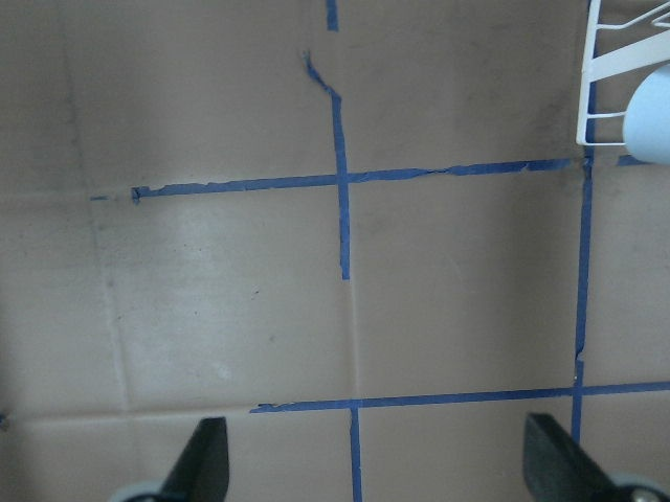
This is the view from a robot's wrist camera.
<question>Could you estimate how far the spot at pixel x=238, y=307 is from the camera?</question>
<answer>Looks like 50.0 cm.</answer>
<question>If I drew a straight line from the spot at pixel x=424, y=84 to the spot at pixel x=238, y=307, how long would it be?</question>
<answer>Close to 28.8 cm.</answer>
<question>How far into the scene is the spot at pixel x=198, y=201, counting from the camera?</question>
<answer>About 47.8 cm.</answer>
<question>How distant is the spot at pixel x=51, y=101 from the spot at pixel x=476, y=473?</question>
<answer>Roughly 58.3 cm.</answer>
